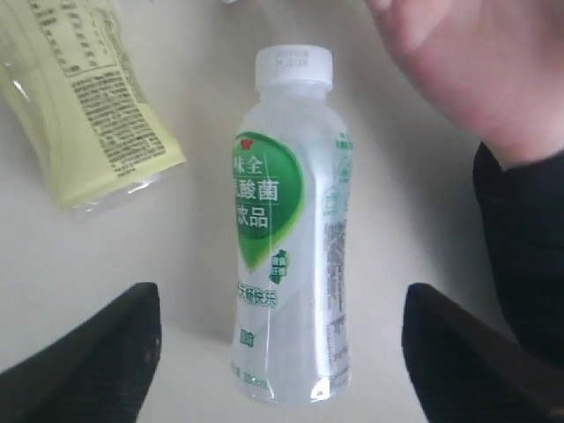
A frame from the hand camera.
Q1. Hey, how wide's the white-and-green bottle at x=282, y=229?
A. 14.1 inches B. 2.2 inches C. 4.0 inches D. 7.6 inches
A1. B

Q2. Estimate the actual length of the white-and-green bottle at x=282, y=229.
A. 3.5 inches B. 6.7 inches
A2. B

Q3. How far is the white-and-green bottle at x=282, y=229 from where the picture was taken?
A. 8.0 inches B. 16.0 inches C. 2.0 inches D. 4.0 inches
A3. A

